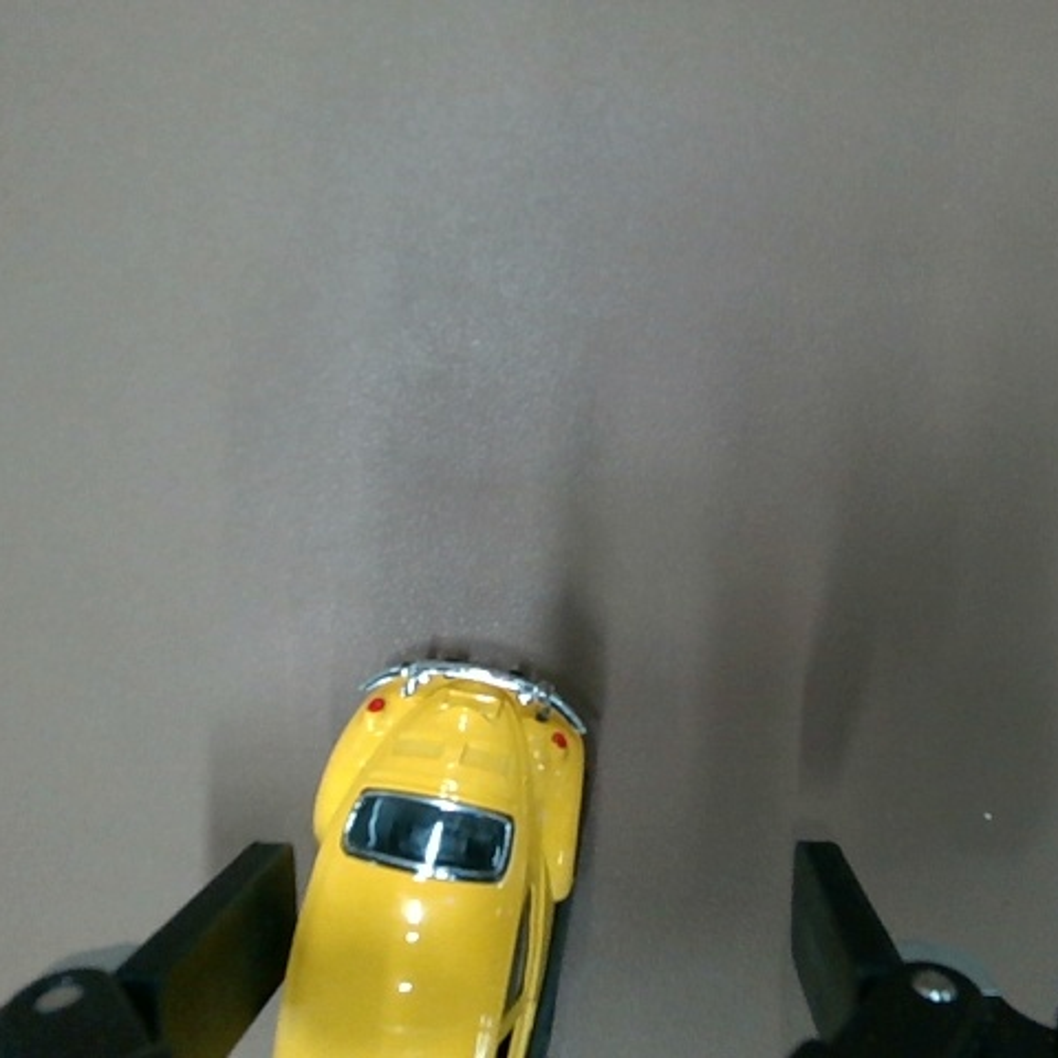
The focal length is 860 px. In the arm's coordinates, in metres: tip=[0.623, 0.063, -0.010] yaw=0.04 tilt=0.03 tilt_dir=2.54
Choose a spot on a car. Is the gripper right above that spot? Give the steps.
Car: pixel (446, 825)
Where the gripper would land: (548, 861)
Gap right in the picture ~ -0.011 m
Gap up in the picture ~ 0.022 m
Picture right, in the arm's axes = (cos(yaw), sin(yaw)) = (cos(0.04), sin(0.04)) = (0.999, 0.040)
Picture up, in the arm's axes = (-sin(yaw), cos(yaw)) = (-0.040, 0.999)
Move = gap right * picture right + gap up * picture up = -0.011 * (0.999, 0.040) + 0.022 * (-0.040, 0.999) = (-0.012, 0.022) m
New position = tip + move = (0.623, 0.063) + (-0.012, 0.022) = (0.611, 0.085) m
Distance to move = sqrt((-0.012)**2 + 0.022**2) = 0.025 m
Lined up (within 0.02 m)? 0.025 >= 0.02, so no
